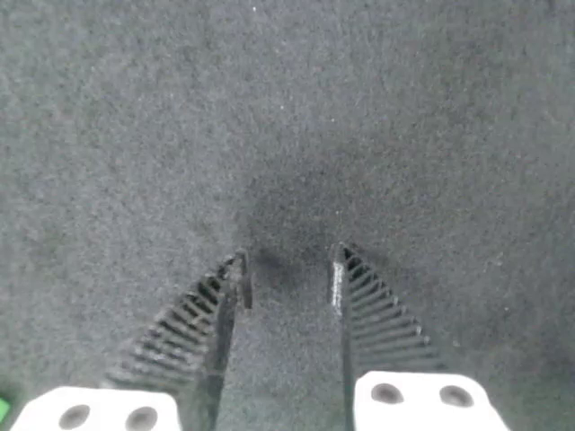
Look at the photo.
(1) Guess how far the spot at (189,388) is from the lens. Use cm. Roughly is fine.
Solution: 8 cm
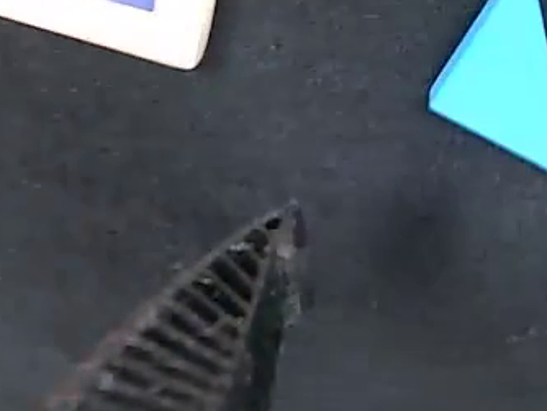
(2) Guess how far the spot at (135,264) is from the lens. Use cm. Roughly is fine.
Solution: 19 cm
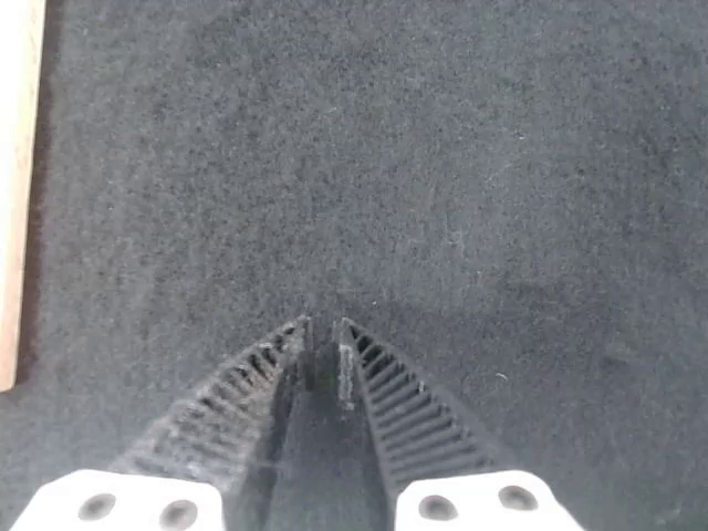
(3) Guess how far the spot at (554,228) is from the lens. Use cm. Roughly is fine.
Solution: 15 cm
